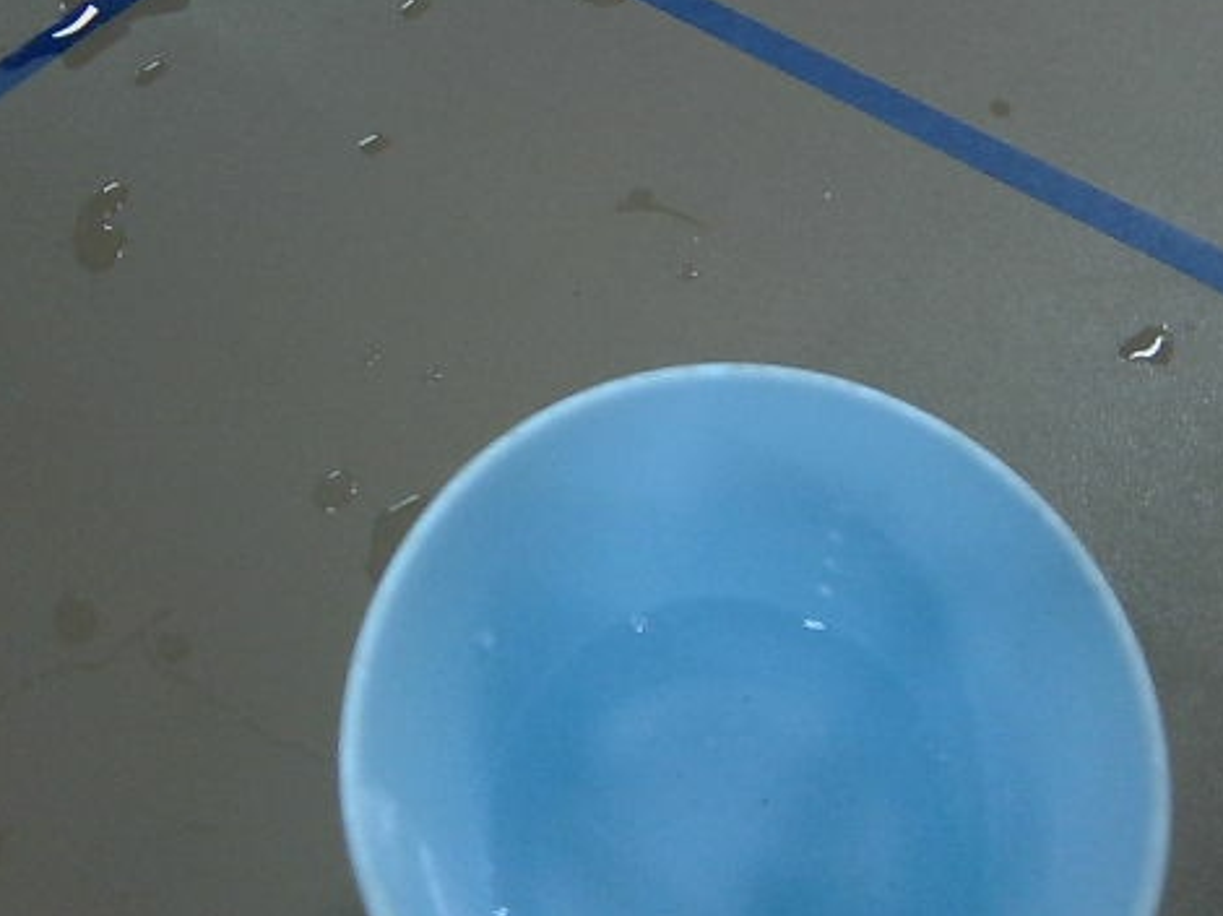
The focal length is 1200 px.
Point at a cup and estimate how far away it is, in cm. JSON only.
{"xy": [748, 701], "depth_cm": 18.3}
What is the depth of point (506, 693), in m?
0.163
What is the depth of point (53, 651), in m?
0.208
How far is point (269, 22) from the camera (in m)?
0.292
